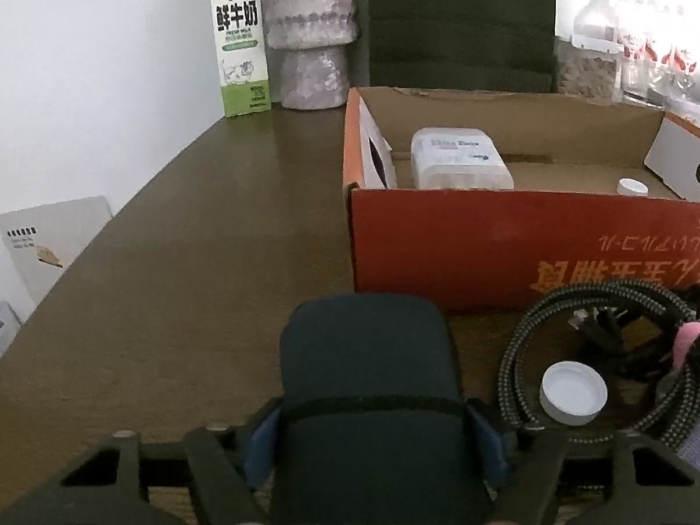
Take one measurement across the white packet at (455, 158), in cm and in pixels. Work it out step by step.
Actual size ≈ 6.4 cm
Edges: (410, 158), (502, 159)
Size in pixels = √((502 − 410)² + (159 − 158)²) = 92 px
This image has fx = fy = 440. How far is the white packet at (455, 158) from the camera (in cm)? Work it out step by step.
Depth = focal length × actual size ÷ size in pixels = 440 × 6.4 ÷ 92 = 30.6 cm
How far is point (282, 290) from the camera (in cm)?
24.8
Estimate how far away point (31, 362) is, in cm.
20.2
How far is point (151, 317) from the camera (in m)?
0.23
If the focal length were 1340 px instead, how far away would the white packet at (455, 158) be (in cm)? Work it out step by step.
Depth = focal length × actual size ÷ size in pixels = 1340 × 6.4 ÷ 92 = 93.2 cm
